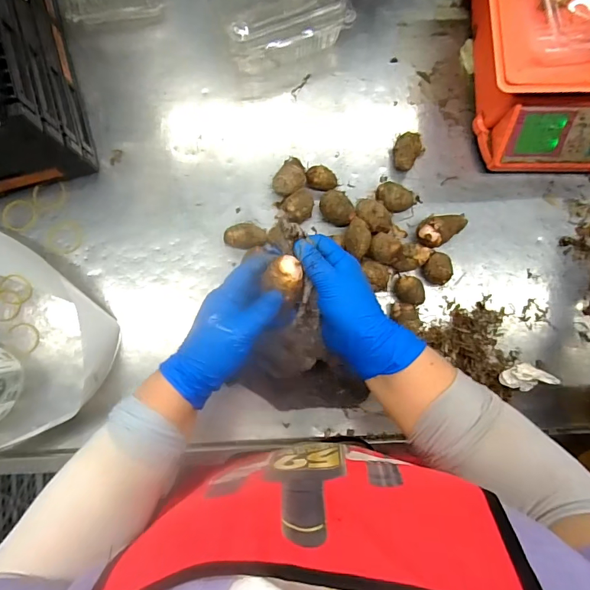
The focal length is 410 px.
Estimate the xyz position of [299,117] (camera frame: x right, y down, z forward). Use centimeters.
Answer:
(0.6, -25.2, 58.2)

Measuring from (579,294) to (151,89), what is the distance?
2.182ft

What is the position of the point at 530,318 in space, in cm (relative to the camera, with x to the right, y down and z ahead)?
(32.1, 3.3, 55.7)

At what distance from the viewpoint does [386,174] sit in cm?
58.3

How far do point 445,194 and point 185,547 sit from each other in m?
0.528

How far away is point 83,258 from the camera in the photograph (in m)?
0.549

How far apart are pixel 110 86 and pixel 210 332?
439 millimetres

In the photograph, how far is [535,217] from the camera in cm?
56.9

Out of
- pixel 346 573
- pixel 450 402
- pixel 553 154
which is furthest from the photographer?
pixel 553 154

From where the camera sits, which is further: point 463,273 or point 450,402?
point 463,273

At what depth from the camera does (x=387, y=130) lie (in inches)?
22.91

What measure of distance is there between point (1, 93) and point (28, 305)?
268 mm

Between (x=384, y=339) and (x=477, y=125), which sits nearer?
(x=384, y=339)

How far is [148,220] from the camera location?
552 mm

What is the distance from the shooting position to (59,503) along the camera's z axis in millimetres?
313

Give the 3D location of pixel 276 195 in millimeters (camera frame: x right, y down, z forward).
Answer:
(-25, -136, 560)

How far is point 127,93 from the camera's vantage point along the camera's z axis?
0.579 meters

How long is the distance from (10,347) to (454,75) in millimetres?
719

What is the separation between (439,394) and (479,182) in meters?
0.361

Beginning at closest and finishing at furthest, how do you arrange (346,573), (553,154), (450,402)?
(346,573) → (450,402) → (553,154)

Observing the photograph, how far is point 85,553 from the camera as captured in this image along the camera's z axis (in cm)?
29.9

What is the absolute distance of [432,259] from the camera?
527 millimetres

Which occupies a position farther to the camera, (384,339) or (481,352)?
(481,352)
